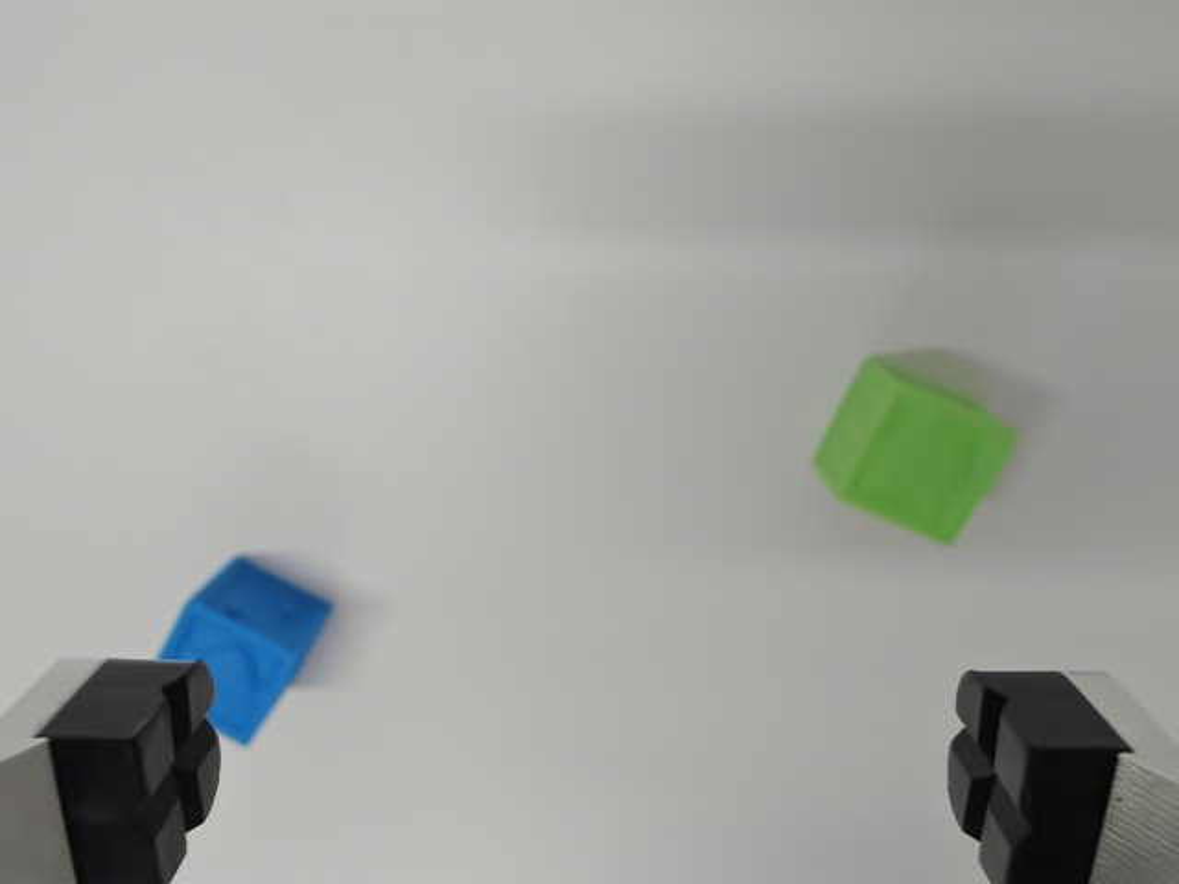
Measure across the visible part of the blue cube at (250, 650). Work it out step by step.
True size ≈ 5.8 cm
Edges: (185, 604), (293, 680)
Size in the image = √((293 - 185)² + (680 - 604)²) = 132 px
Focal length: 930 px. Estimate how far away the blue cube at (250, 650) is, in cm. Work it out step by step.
Distance from the camera = focal length × true size / size in the image = 930 × 5.8 / 132 = 40.9 cm
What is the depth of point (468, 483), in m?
0.447
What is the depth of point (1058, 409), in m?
0.428
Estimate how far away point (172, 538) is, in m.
0.459
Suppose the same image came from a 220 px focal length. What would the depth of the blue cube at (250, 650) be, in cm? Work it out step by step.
Distance from the camera = focal length × true size / size in the image = 220 × 5.8 / 132 = 9.7 cm
